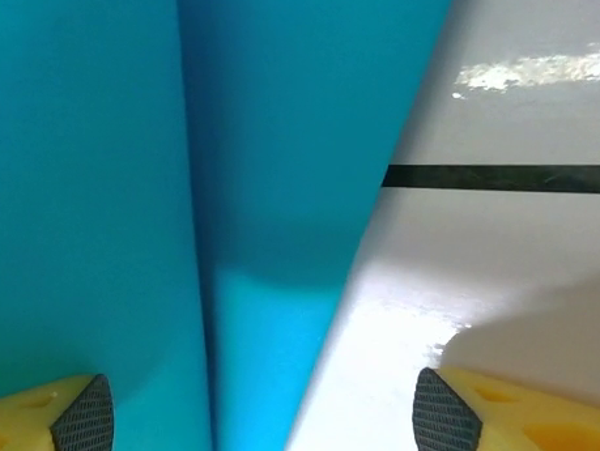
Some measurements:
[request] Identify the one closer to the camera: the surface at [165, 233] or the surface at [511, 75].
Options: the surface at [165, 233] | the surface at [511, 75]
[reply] the surface at [511, 75]
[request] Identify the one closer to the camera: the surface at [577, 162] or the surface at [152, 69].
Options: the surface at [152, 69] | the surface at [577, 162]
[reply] the surface at [577, 162]
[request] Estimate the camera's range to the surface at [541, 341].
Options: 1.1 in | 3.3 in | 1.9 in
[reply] 3.3 in
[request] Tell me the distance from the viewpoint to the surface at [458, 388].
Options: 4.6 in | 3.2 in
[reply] 3.2 in
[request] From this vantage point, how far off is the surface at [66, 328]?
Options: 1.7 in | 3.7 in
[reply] 3.7 in
